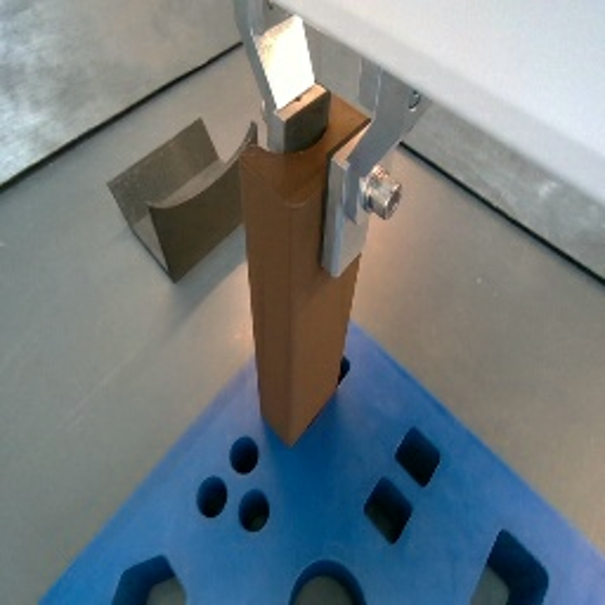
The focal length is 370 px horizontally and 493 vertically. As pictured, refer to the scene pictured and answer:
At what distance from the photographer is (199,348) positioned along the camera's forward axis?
0.329 metres

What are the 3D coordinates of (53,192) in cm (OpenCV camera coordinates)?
(-28.3, -9.9, 42.9)

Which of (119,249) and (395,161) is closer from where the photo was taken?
(119,249)

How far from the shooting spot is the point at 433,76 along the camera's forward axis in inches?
2.84

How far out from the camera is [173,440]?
0.291m

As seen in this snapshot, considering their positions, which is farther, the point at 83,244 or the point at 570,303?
the point at 83,244

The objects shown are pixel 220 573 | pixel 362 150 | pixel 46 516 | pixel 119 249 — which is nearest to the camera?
pixel 362 150

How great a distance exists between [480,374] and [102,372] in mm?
325

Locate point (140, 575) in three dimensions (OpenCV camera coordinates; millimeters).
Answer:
(-92, 121, 218)

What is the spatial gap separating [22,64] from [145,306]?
0.279 metres

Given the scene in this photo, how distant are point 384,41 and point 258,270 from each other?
0.309 ft

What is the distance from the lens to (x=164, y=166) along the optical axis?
405mm

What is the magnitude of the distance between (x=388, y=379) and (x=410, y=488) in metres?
0.056

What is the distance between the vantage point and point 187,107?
19.71 inches

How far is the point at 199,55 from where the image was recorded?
1.768 ft

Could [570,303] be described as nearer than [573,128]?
No

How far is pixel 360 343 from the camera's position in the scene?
0.270 m

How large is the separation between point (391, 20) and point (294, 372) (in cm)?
13.4

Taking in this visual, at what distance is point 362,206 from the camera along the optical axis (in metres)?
0.126

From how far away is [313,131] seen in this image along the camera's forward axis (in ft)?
0.452

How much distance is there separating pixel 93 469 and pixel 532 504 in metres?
0.303

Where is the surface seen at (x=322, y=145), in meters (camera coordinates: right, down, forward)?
(0.010, -0.045, 0.138)

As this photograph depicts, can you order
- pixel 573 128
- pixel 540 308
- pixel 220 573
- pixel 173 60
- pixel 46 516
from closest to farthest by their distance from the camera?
pixel 573 128 → pixel 220 573 → pixel 46 516 → pixel 540 308 → pixel 173 60
